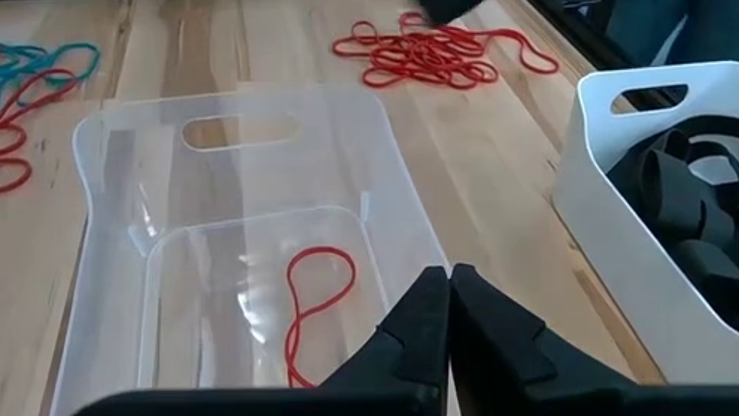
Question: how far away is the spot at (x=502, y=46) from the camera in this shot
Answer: 17.7 in

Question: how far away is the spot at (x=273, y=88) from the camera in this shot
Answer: 15.3 in

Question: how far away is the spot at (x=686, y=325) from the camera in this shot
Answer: 7.9 in

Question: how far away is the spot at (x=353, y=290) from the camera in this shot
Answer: 10.2 in

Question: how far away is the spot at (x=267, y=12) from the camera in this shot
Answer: 18.9 in

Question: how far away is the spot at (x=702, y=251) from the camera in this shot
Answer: 8.0 in

